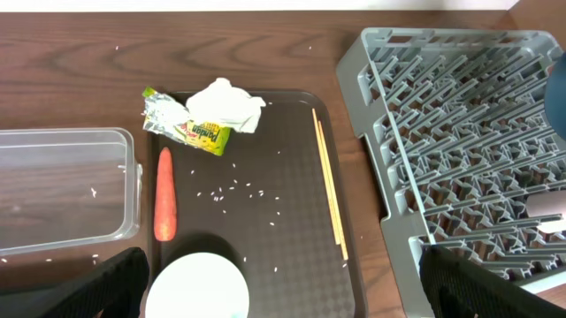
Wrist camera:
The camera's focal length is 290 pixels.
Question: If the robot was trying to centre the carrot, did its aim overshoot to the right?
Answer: yes

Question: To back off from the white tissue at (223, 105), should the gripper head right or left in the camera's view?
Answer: right

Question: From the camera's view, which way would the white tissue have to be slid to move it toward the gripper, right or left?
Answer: right

